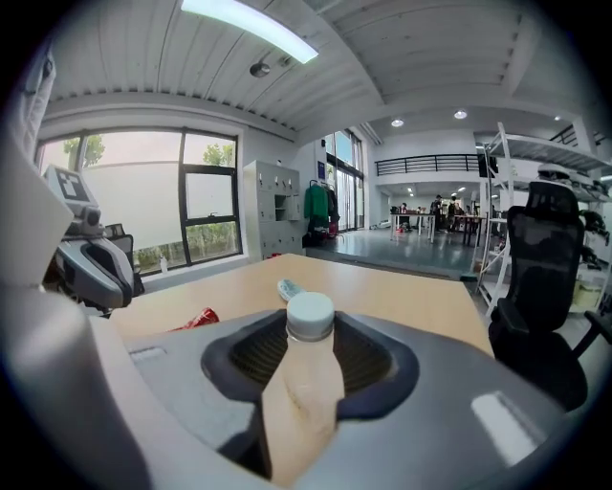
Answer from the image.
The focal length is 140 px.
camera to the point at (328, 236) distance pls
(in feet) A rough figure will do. Approximately 12 ft
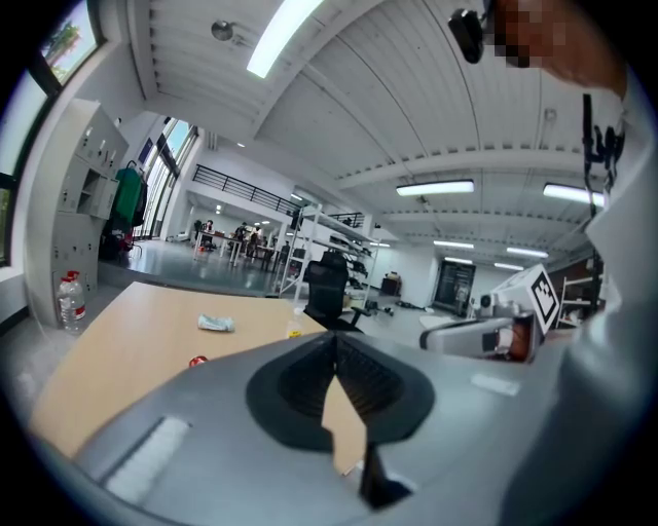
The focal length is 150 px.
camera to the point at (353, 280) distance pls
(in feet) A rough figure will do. Approximately 11 ft
